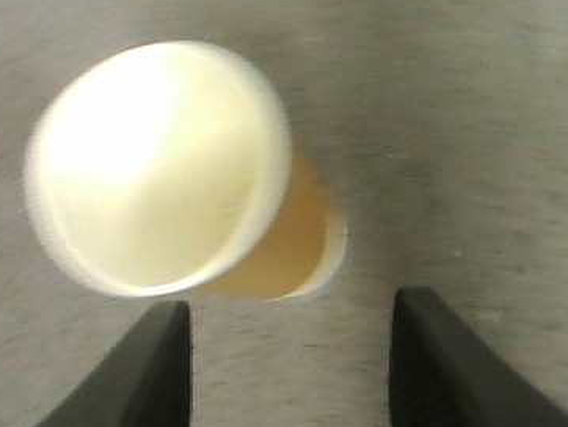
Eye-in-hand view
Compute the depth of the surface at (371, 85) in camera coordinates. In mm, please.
383
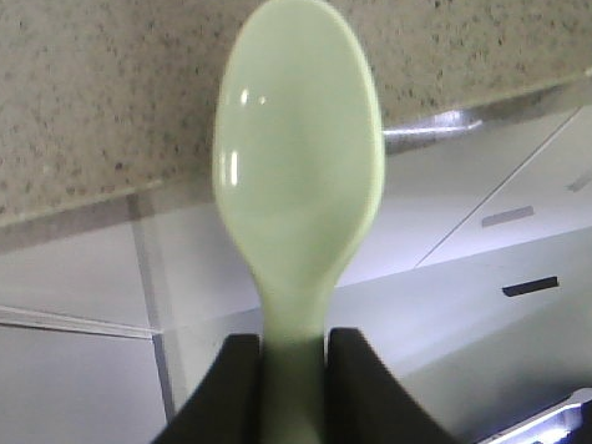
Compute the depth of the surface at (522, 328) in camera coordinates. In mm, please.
1056
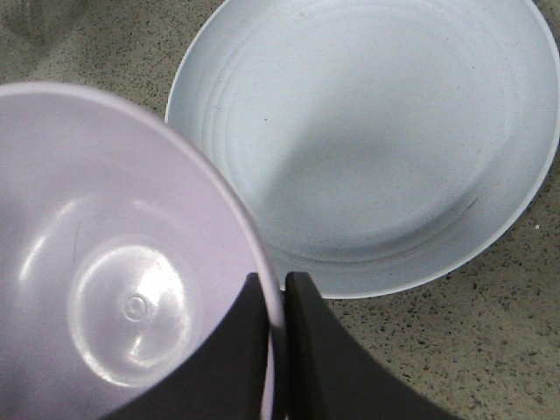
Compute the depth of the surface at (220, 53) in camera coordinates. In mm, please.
297
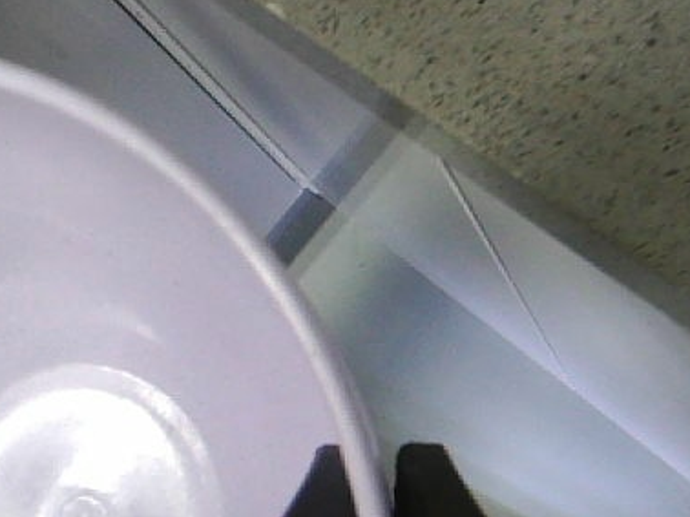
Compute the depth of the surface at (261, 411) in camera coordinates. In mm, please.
140
